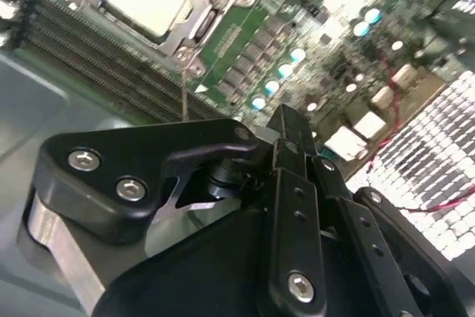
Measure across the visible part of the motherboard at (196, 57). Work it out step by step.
Real span ≈ 27.0 cm
Opposite edges: (19, 57), (454, 57)
Span in pixels = 454 - 19 = 435 px
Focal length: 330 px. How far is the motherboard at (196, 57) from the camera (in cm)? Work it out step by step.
Distance from the camera = focal length × real span / span in pixels = 330 × 27.0 / 435 = 20.5 cm
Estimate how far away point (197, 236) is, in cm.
7.3
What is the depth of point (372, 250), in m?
0.081
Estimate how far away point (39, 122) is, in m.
0.191
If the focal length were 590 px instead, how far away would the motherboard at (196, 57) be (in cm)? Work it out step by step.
Distance from the camera = focal length × real span / span in pixels = 590 × 27.0 / 435 = 36.6 cm
